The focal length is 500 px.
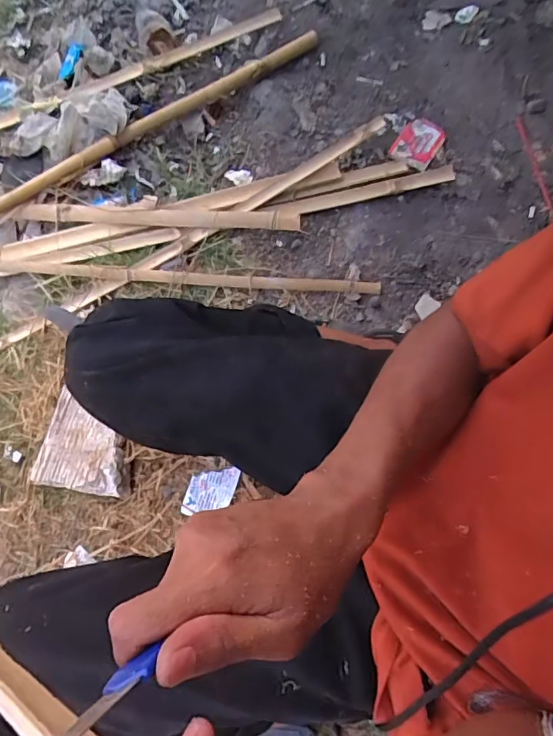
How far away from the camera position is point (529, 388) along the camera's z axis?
0.32 metres

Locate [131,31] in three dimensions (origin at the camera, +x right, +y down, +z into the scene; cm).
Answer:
(-30.6, -71.1, 105.9)

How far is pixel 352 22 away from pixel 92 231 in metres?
0.67

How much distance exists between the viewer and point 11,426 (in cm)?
80.6

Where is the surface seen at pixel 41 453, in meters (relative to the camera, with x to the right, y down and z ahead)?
(-0.362, 0.132, 0.773)

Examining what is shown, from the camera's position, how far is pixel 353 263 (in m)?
0.89

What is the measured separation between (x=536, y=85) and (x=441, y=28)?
0.773ft

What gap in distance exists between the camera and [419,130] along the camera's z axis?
3.092ft

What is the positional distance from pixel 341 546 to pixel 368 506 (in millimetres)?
31

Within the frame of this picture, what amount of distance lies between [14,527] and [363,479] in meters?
0.68

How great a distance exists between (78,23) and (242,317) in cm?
94.0

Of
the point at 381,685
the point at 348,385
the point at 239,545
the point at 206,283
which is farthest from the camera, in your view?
the point at 206,283

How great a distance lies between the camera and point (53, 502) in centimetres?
79.6

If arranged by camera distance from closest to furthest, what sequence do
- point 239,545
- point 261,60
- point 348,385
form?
1. point 239,545
2. point 348,385
3. point 261,60

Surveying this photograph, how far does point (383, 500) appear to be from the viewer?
28.6 centimetres

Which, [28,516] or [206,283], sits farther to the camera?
[206,283]

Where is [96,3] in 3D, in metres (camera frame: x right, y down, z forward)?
(-0.399, -0.810, 1.114)

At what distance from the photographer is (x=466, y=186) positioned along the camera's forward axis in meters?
0.91

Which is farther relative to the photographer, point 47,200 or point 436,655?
point 47,200

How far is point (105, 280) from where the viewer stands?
34.85 inches

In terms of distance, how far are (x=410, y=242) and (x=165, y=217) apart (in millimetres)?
442

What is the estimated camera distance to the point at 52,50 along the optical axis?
3.565 feet
